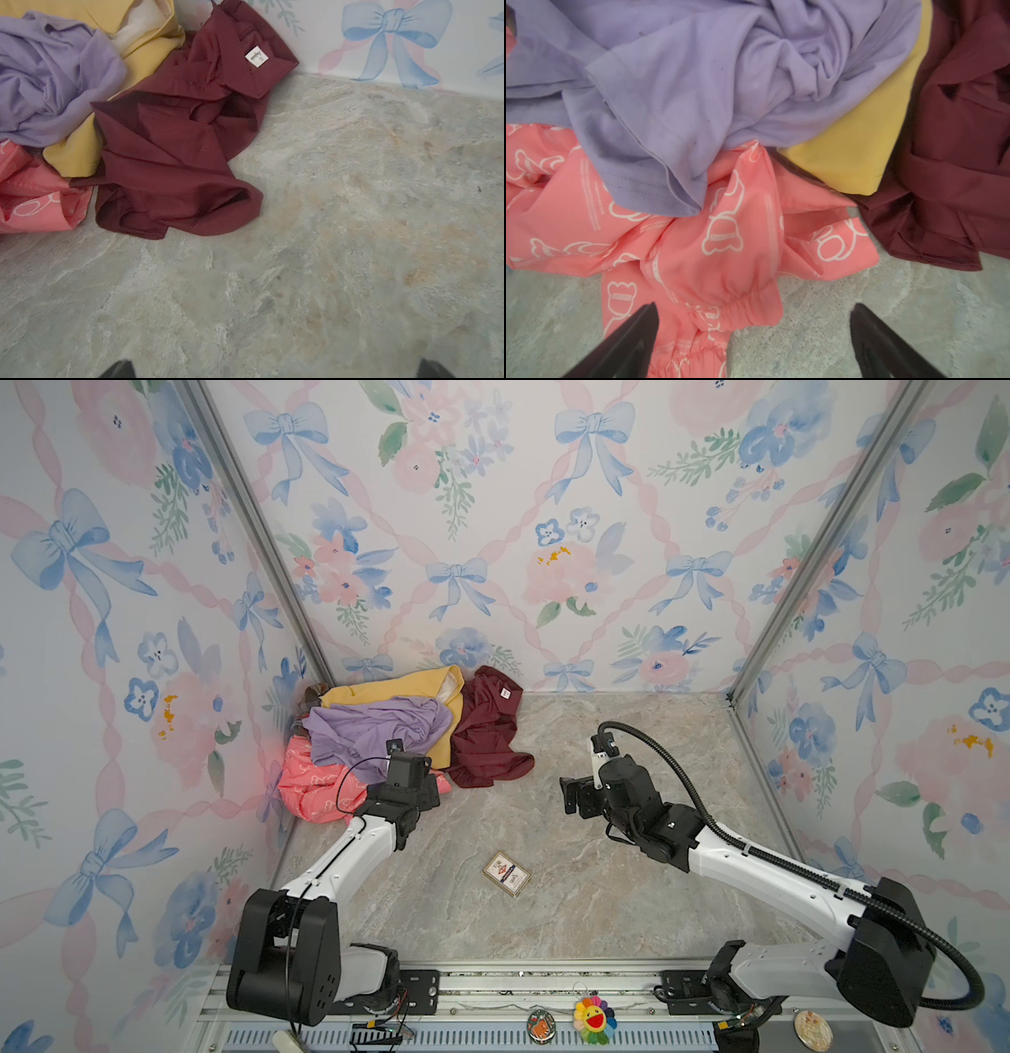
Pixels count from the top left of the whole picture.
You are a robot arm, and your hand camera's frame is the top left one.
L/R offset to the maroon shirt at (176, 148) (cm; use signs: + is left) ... 12.0
